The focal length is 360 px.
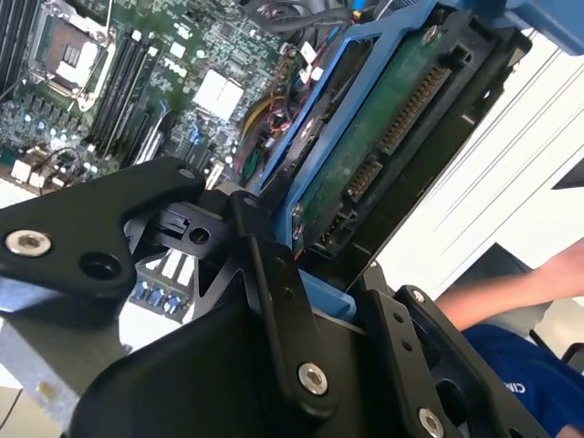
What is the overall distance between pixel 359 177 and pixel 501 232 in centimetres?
54.1

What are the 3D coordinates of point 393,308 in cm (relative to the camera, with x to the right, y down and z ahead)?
(2.9, 2.6, 10.3)

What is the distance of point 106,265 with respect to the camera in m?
0.071

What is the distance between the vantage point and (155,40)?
39.5 cm

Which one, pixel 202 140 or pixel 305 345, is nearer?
pixel 305 345

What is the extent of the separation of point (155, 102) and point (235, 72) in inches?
4.04

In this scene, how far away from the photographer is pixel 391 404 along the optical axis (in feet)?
0.246

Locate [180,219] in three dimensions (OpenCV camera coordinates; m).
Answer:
(-0.032, 0.001, 0.106)

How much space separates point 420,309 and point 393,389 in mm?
44

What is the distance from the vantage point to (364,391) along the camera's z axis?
81 mm

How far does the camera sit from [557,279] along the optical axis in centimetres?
67.4

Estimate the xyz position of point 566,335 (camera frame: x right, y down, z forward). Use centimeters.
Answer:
(162.6, 69.7, 210.7)

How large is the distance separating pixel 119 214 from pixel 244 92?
0.367 metres

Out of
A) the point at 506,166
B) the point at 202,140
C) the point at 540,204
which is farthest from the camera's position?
the point at 540,204

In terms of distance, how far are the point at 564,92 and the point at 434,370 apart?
1.641 feet

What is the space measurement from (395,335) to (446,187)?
1.536 feet

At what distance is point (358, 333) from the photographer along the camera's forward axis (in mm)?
99

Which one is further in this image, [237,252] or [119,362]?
[237,252]

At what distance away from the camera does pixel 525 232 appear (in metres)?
0.648

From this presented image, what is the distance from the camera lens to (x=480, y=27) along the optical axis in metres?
0.093

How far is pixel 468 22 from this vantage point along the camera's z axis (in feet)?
0.304

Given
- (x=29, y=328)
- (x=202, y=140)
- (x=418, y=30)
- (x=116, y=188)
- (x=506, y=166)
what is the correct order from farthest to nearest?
(x=506, y=166) → (x=202, y=140) → (x=418, y=30) → (x=116, y=188) → (x=29, y=328)

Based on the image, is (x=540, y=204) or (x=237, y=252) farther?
(x=540, y=204)
